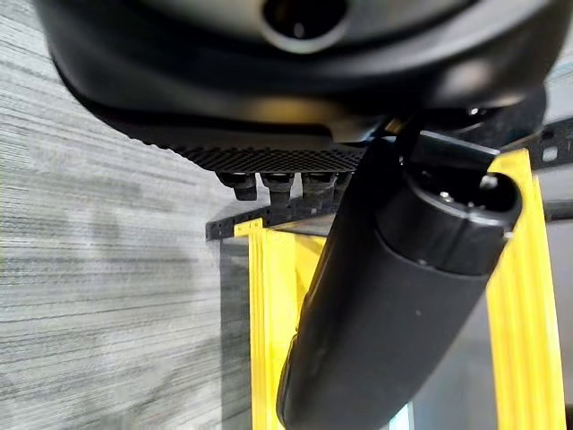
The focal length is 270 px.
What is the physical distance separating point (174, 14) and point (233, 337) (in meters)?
0.721

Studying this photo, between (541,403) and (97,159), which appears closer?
(541,403)

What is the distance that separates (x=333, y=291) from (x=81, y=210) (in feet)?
1.879

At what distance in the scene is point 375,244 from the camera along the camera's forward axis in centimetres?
6.2

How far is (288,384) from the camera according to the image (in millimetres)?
95

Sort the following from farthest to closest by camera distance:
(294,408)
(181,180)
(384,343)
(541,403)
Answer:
(181,180) > (541,403) > (294,408) > (384,343)

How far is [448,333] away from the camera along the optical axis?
0.068m

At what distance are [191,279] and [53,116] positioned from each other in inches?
15.26

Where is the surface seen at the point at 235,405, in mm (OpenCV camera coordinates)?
(-158, 440, 656)

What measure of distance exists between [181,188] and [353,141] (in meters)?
0.621

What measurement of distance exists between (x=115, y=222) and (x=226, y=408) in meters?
0.489

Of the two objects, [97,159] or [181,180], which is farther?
[181,180]

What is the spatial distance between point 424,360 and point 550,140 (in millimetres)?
322

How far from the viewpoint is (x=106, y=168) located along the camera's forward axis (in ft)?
1.683

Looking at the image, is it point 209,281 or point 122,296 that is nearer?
point 122,296

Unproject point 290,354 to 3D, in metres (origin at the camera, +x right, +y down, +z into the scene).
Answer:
(-0.004, 0.045, 0.094)

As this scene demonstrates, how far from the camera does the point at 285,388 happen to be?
0.098m

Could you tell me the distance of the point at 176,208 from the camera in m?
0.603

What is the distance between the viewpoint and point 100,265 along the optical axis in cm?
49.3

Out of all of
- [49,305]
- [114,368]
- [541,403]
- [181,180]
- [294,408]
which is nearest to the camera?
[294,408]

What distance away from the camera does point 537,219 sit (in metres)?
0.275

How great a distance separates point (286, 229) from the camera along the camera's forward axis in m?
0.544

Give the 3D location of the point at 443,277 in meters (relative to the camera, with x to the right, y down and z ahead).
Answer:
(0.032, 0.012, 0.060)
